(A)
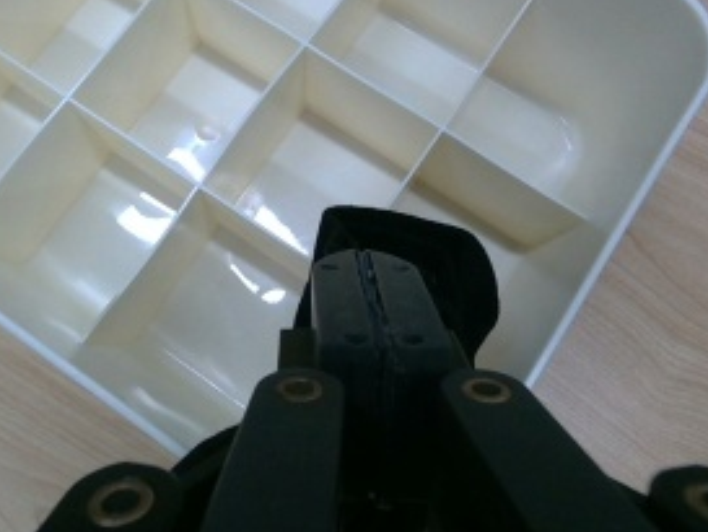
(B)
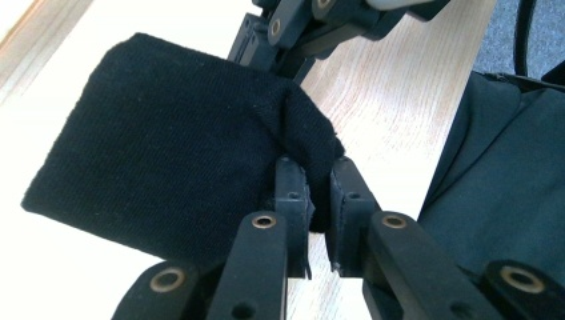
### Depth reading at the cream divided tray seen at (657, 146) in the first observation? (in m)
0.173 m

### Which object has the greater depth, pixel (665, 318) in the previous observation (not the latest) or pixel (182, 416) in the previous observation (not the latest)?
pixel (665, 318) in the previous observation (not the latest)

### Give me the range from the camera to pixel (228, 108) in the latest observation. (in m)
0.079 m

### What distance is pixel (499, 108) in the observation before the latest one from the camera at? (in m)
0.247 m

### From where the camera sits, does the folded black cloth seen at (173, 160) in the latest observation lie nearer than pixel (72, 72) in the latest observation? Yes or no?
yes

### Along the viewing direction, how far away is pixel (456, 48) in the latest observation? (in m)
0.150 m

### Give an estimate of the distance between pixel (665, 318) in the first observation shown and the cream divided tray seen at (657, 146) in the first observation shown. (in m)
0.095 m

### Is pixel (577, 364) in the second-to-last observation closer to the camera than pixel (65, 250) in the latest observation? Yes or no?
no

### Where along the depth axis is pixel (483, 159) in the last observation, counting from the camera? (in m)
0.201 m

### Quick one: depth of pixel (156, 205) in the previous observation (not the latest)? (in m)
0.228 m

